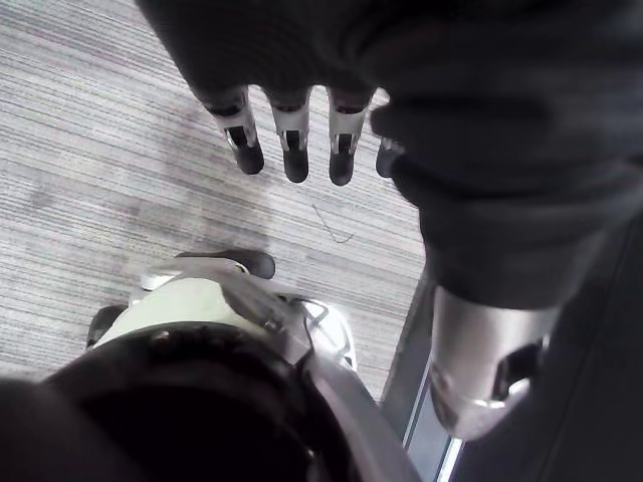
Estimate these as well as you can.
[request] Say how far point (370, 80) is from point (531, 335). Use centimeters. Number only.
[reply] 7.7
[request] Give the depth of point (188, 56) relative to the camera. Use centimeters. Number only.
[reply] 8.5
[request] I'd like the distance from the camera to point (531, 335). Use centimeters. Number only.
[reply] 8.2
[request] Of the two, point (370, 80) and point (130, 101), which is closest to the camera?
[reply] point (370, 80)
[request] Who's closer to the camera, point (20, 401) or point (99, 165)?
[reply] point (20, 401)
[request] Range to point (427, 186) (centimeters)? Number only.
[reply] 7.1
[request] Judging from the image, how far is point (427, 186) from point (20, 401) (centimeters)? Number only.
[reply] 10.0
